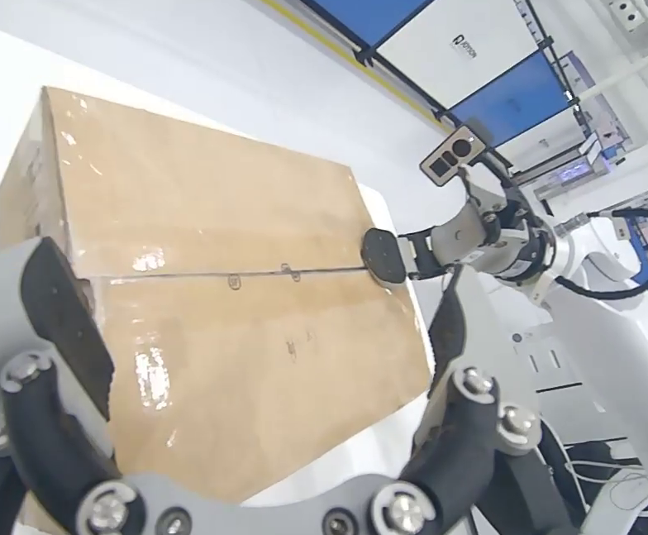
- the surface at (2, 327) camera range: 0.2 ft
- distance between the surface at (269, 62) and the surface at (424, 97): 6.5 ft
- the surface at (634, 148) camera depth: 17.8 ft
- measured depth of the surface at (269, 62): 6.5 ft
- the surface at (352, 464) depth: 1.7 ft
